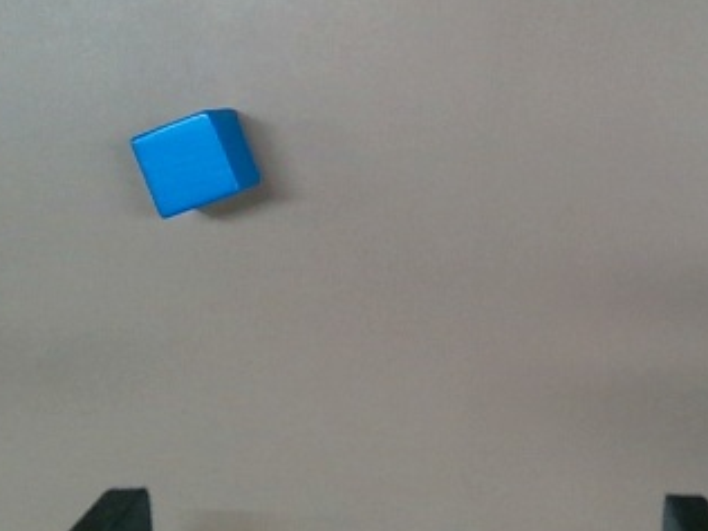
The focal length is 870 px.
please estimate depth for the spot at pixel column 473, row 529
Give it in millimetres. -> About 581 millimetres.
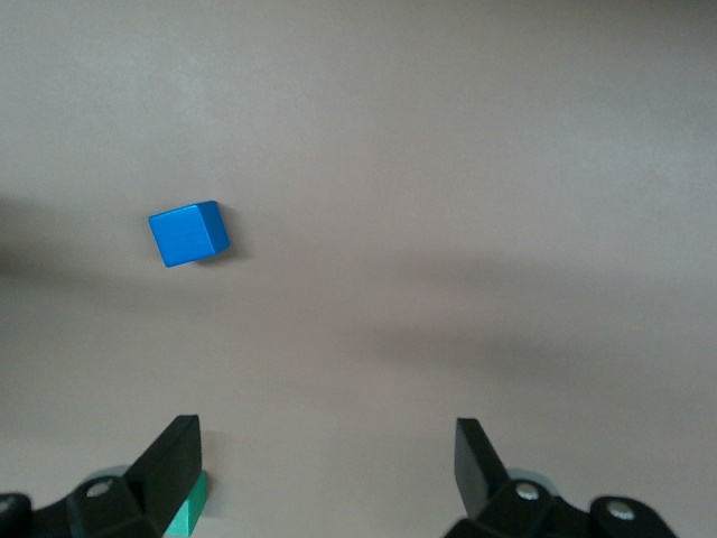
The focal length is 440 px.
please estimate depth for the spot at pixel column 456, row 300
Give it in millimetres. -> About 465 millimetres.
